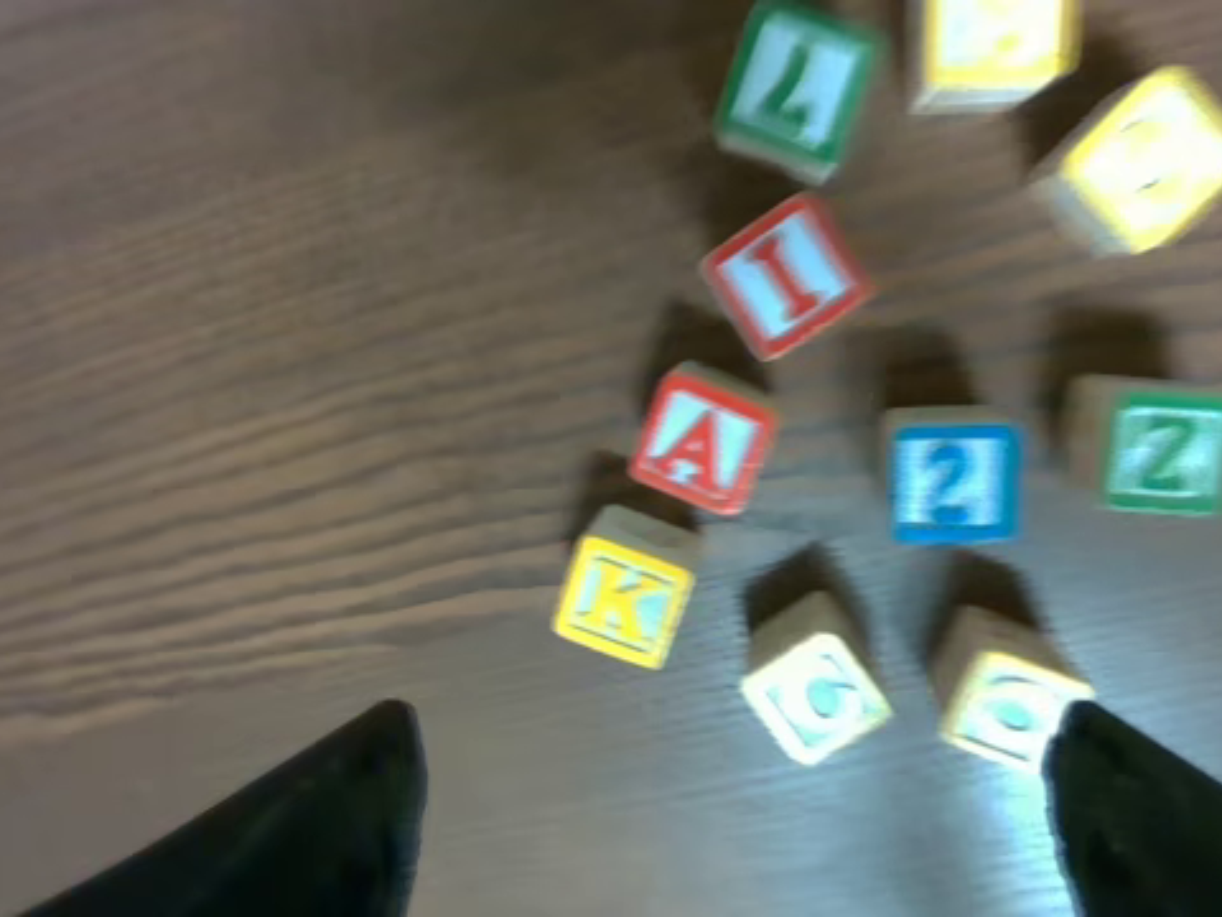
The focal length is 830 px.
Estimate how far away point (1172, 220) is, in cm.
19.0
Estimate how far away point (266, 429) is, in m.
0.247
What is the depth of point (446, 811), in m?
0.270
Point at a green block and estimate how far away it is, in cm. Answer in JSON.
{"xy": [805, 59], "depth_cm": 18.7}
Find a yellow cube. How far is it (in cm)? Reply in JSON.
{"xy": [630, 584], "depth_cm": 21.6}
